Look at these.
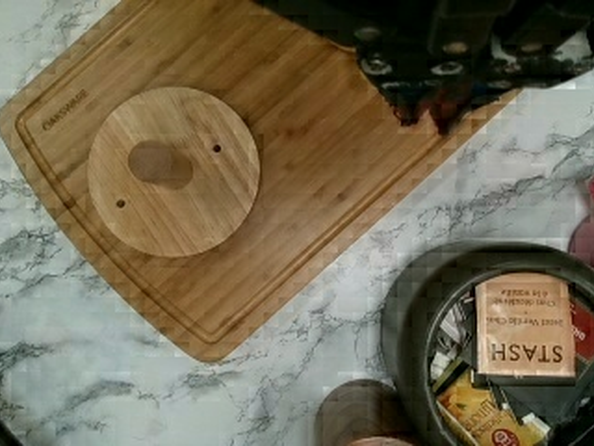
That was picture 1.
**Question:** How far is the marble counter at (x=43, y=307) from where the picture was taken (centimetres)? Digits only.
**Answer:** 53

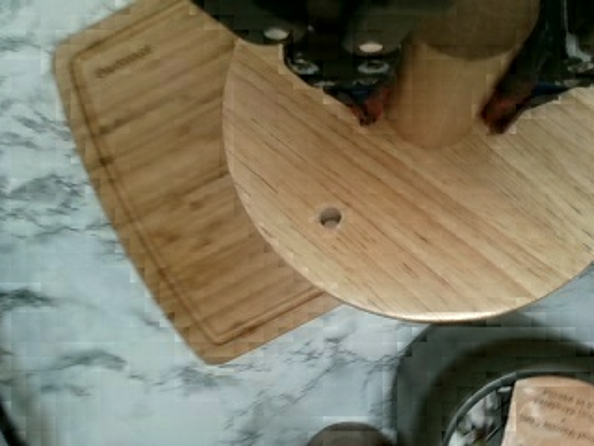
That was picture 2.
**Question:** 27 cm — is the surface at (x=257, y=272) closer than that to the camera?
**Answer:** No

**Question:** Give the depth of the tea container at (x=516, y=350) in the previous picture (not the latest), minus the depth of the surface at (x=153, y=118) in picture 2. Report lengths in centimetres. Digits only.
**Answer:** -10

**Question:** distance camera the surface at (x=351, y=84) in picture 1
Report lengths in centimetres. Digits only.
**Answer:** 50

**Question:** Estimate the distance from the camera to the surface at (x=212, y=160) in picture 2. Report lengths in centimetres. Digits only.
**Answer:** 46

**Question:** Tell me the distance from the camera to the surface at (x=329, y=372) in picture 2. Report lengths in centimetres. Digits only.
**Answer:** 48

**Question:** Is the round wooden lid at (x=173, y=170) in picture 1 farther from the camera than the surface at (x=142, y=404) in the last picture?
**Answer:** No

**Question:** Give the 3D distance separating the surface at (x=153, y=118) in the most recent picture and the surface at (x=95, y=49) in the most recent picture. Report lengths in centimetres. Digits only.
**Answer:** 7

